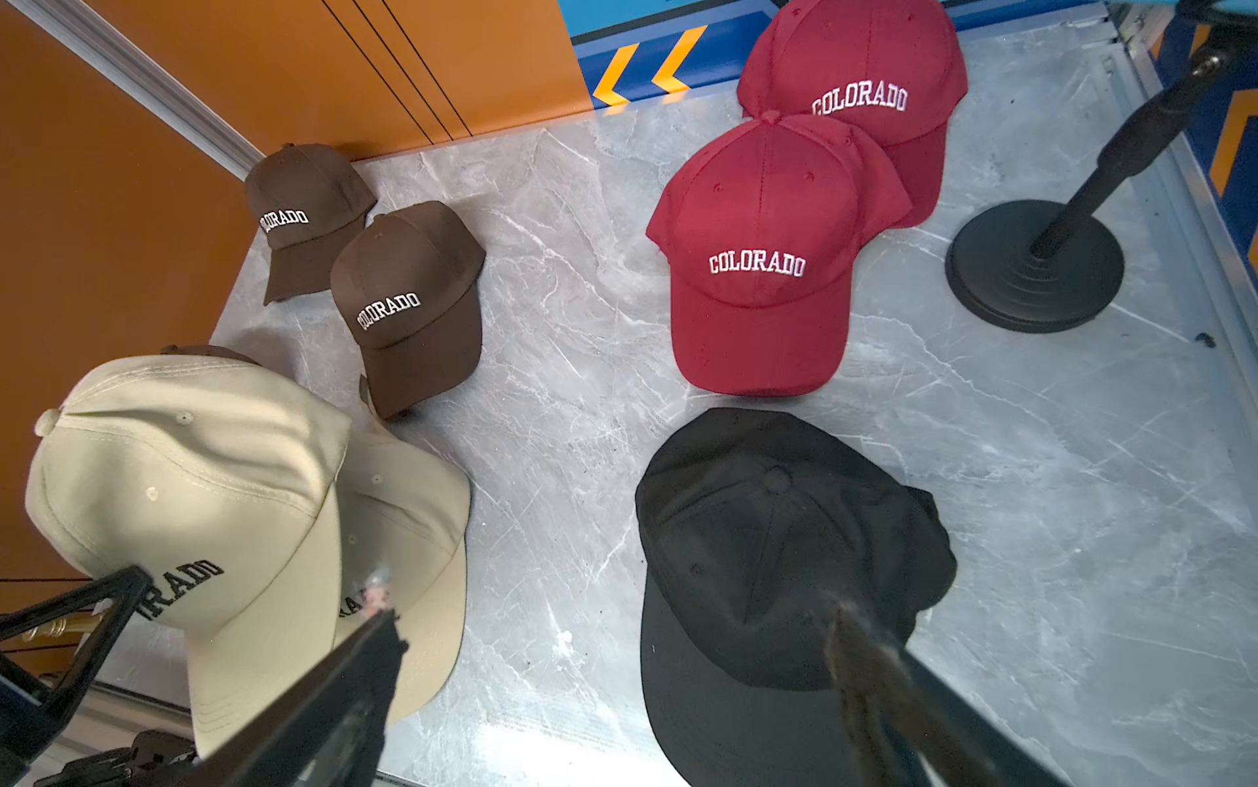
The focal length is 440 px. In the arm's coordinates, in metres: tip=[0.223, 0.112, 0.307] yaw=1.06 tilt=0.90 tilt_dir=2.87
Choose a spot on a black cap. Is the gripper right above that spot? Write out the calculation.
Black cap: at (780, 526)
Where the gripper would land: (711, 603)
Offset right in the image ≈ 0.045 m
Offset up in the image ≈ 0.041 m
Image right, in the arm's axes = (cos(yaw), sin(yaw)) = (cos(1.06), sin(1.06)) = (0.489, 0.872)
Image up, in the arm's axes = (-sin(yaw), cos(yaw)) = (-0.872, 0.489)
Move = offset right × image right + offset up × image up = 0.045 × (0.489, 0.872) + 0.041 × (-0.872, 0.489) = (-0.014, 0.059) m
Goal = tip + move = (0.223, 0.112) + (-0.014, 0.059) = (0.209, 0.171) m
Distance to move = √((-0.014)² + 0.059²) = 0.061 m
Lined up (within 0.02 m)? 0.061 ≥ 0.02, so no
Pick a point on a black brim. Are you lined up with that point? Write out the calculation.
Black brim: at (740, 736)
Where the gripper would land: (711, 603)
Offset right in the image ≈ 0.005 m
Offset up in the image ≈ -0.081 m
Image right, in the arm's axes = (cos(yaw), sin(yaw)) = (cos(1.06), sin(1.06)) = (0.489, 0.872)
Image up, in the arm's axes = (-sin(yaw), cos(yaw)) = (-0.872, 0.489)
Move = offset right × image right + offset up × image up = 0.005 × (0.489, 0.872) + (-0.081) × (-0.872, 0.489) = (0.073, -0.035) m
Goal = tip + move = (0.223, 0.112) + (0.073, -0.035) = (0.296, 0.077) m
Distance to move = √(0.073² + (-0.035)²) = 0.081 m
Lined up (within 0.02 m)? 0.081 ≥ 0.02, so no
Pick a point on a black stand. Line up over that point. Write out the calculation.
Black stand: at (1032, 269)
Where the gripper would land: (711, 603)
Offset right in the image ≈ 0.266 m
Offset up in the image ≈ 0.231 m
Image right, in the arm's axes = (cos(yaw), sin(yaw)) = (cos(1.06), sin(1.06)) = (0.489, 0.872)
Image up, in the arm's axes = (-sin(yaw), cos(yaw)) = (-0.872, 0.489)
Move = offset right × image right + offset up × image up = 0.266 × (0.489, 0.872) + 0.231 × (-0.872, 0.489) = (-0.071, 0.345) m
Goal = tip + move = (0.223, 0.112) + (-0.071, 0.345) = (0.152, 0.457) m
Distance to move = √((-0.071)² + 0.345²) = 0.352 m
Lined up before the move (within 0.02 m)? 0.352 ≥ 0.02, so no
